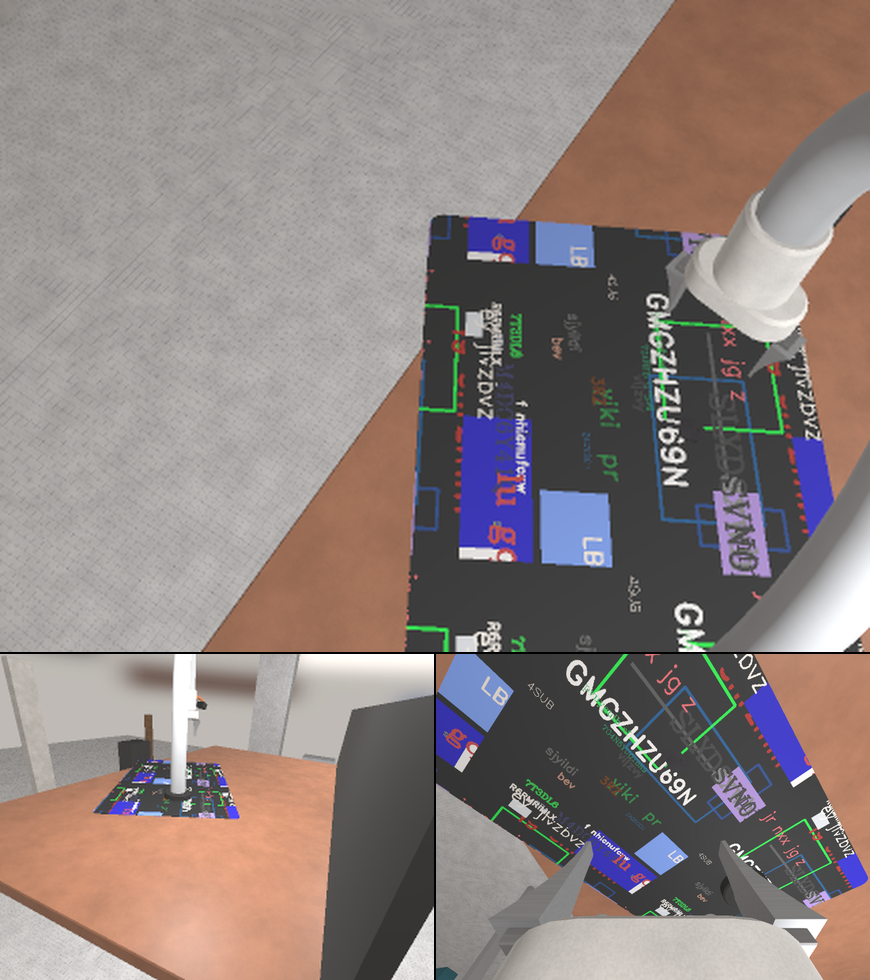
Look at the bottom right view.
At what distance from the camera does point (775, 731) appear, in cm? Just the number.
24.9
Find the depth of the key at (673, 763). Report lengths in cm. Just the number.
26.5
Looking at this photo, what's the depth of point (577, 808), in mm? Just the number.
301
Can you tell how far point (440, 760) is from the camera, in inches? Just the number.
10.4
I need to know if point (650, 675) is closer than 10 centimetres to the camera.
no
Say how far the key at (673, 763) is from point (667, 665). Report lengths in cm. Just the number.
10.9
